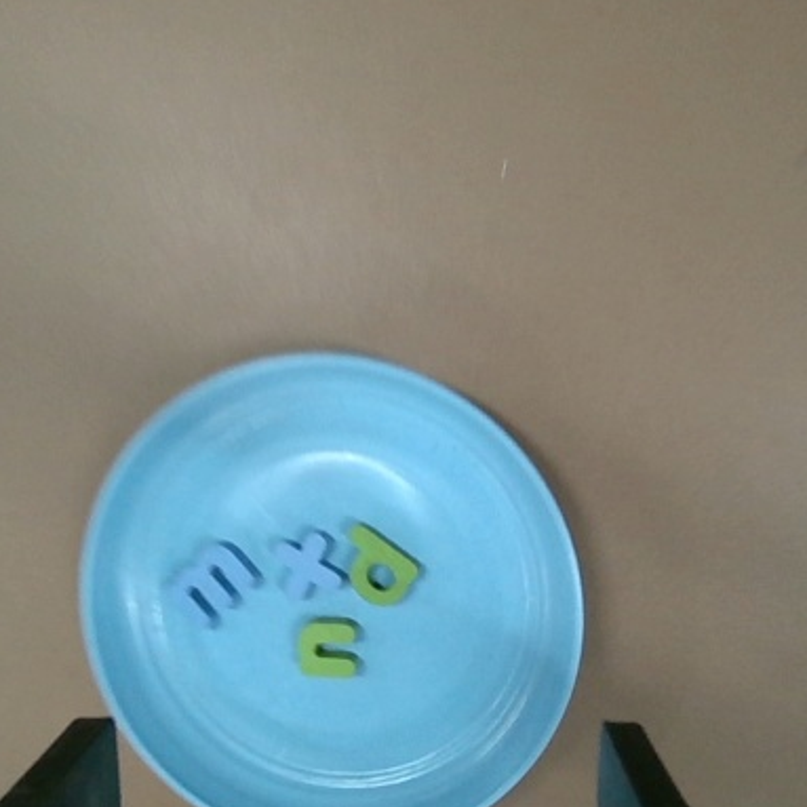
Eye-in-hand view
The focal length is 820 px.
If I wanted my jaws lined up with the blue plate at pixel [424, 725], how far would I slide sideways?
Answer: right 1.6 cm
How far forward is the blue plate at pixel [424, 725], measured from the fingertips along where the gripper points?
Answer: 16.8 cm
